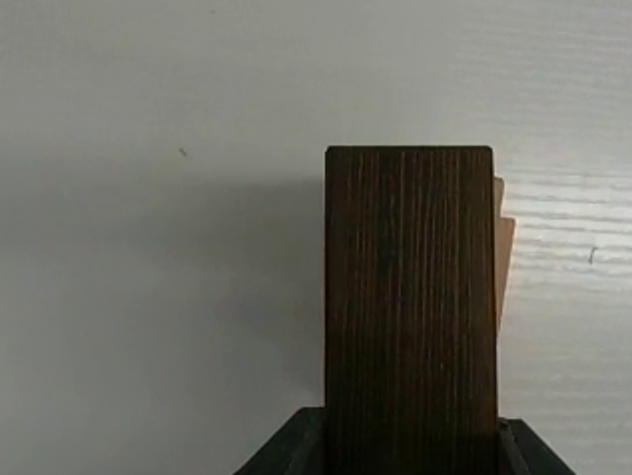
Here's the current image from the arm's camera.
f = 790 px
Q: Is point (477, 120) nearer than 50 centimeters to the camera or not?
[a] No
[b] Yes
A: b
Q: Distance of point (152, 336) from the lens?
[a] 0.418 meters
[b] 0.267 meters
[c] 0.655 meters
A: b
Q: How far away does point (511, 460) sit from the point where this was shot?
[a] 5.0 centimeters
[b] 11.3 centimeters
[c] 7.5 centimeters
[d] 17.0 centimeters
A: b
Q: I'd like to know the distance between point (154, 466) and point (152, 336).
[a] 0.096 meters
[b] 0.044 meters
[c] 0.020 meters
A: b
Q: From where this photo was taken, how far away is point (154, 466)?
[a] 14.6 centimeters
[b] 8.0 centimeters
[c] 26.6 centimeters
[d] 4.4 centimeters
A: c
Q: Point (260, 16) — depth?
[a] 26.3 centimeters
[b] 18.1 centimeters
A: a
